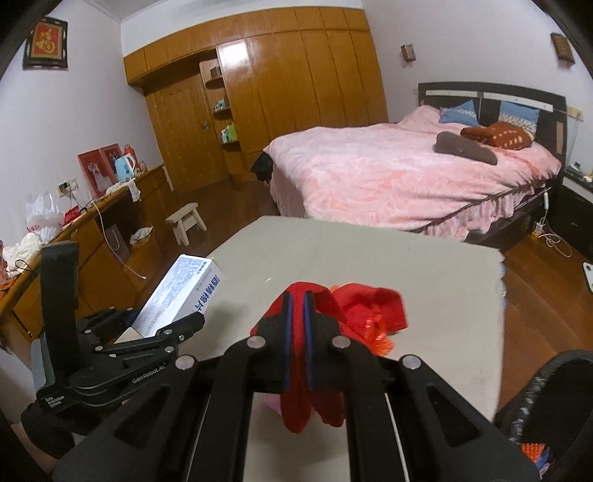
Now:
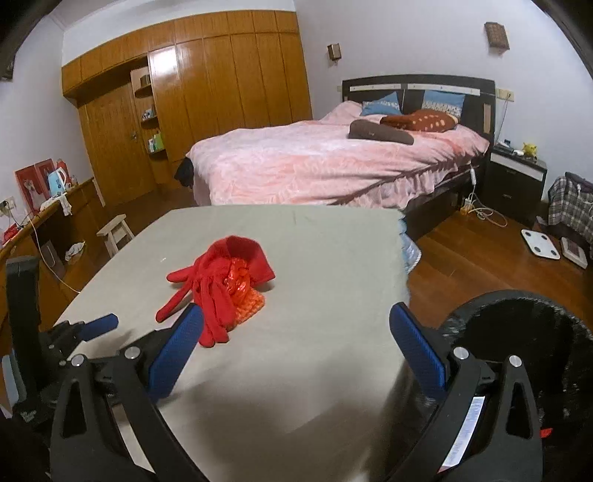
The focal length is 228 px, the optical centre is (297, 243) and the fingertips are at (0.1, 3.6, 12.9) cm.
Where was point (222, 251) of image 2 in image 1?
[364, 300]
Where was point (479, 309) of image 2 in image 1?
[555, 368]
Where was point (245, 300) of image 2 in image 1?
[379, 348]
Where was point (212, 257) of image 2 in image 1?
[351, 303]
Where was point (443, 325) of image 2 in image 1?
[529, 383]
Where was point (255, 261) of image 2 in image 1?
[388, 308]
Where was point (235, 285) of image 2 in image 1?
[373, 334]
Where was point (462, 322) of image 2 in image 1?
[544, 381]
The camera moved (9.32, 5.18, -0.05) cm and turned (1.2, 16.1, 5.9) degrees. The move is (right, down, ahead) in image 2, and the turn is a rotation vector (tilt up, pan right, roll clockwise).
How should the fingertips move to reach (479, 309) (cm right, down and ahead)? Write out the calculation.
Match in image 1: (555, 368)
Lens distortion: too large to triangulate
Depth ≈ 16.7 cm
Right of the camera ≈ 18.3 cm
Down from the camera ≈ 6.6 cm
Offset = (right, down, depth) − fingertips = (18.3, 6.6, 16.7) − (0.1, 3.6, 12.9) = (18.2, 3.0, 3.8) cm
Between the fingers? no
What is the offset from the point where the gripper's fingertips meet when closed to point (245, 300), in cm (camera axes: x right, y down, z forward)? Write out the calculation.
Match in image 1: (379, 348)
Lens distortion: too large to triangulate
Depth ≈ 23.2 cm
Right of the camera ≈ -5.6 cm
Down from the camera ≈ 6.1 cm
Offset = (right, down, depth) − fingertips = (-5.6, 6.1, 23.2) − (0.1, 3.6, 12.9) = (-5.7, 2.5, 10.3) cm
Between the fingers? no
